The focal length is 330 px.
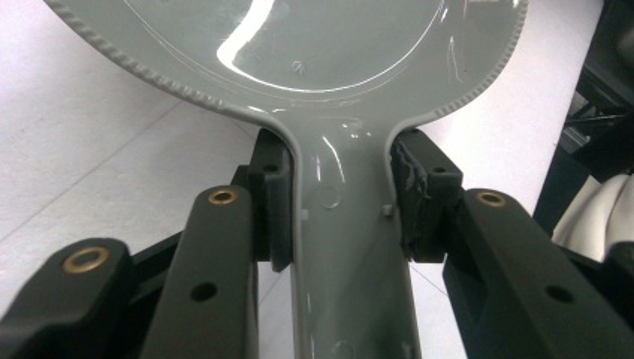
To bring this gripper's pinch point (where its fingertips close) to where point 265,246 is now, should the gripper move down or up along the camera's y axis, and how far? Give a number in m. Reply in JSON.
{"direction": "down", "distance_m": 0.022}

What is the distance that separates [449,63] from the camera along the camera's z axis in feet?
0.403

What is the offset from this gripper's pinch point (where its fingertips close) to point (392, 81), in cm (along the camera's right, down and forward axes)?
(2.4, -3.3, 1.7)

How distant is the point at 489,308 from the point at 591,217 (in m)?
0.336

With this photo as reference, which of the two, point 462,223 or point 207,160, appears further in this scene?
point 207,160

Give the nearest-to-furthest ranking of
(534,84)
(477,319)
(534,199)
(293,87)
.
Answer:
(477,319)
(293,87)
(534,199)
(534,84)

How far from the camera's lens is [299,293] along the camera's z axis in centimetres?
8.4

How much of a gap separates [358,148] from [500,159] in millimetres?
157

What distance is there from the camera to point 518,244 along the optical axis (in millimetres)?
63

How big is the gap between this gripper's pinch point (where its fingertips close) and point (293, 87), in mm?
33

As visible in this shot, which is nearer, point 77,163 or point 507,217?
point 507,217

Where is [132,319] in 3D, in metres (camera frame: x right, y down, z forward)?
(-0.035, 0.027, 0.061)

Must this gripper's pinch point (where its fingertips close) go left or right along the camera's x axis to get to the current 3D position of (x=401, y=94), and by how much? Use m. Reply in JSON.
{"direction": "right", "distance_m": 0.026}

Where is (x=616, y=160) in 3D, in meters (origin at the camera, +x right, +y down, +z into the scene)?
(0.404, -0.026, 0.435)

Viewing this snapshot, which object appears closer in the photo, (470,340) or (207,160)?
(470,340)

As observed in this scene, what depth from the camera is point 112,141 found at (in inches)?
5.76

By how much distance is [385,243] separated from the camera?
0.090 metres

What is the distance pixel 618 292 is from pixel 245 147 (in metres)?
0.144

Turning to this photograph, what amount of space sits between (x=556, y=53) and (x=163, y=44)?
12.50 inches

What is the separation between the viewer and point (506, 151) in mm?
217

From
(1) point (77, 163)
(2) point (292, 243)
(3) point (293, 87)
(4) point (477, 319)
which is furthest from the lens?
(1) point (77, 163)

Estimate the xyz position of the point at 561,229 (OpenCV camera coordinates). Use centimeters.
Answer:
(24.9, 5.1, 32.8)

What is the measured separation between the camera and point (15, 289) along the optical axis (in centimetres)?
11.8

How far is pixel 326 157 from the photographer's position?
0.320ft

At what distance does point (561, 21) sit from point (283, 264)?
0.360 metres

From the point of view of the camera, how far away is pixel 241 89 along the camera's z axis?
0.107 meters
